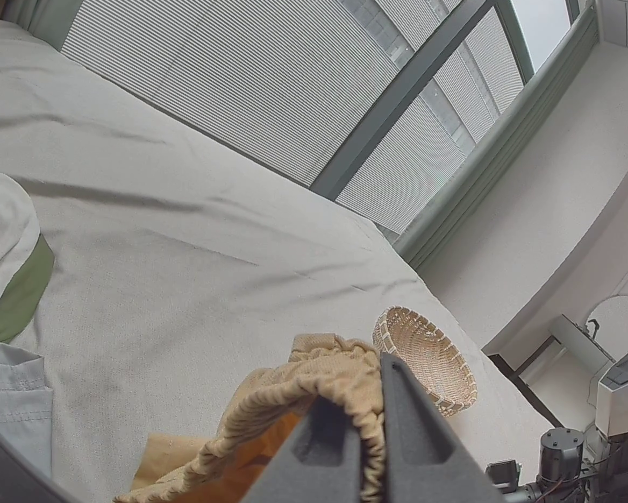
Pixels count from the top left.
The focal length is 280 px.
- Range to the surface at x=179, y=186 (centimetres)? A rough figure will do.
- About 61 cm
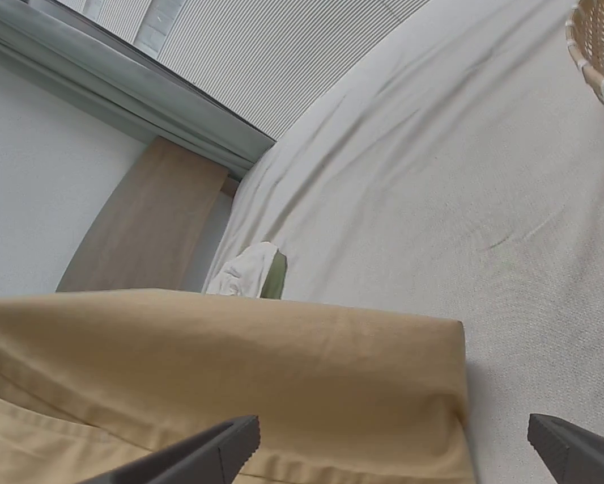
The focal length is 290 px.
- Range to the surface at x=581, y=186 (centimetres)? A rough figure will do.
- About 16 cm
